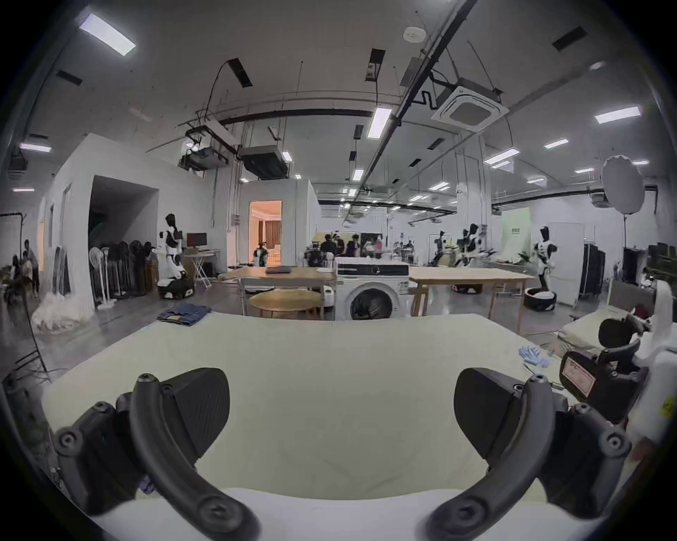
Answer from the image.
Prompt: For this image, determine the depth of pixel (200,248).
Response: 4.85 m

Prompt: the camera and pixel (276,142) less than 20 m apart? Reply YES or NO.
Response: YES

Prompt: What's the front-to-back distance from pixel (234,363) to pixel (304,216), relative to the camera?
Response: 5.58 m

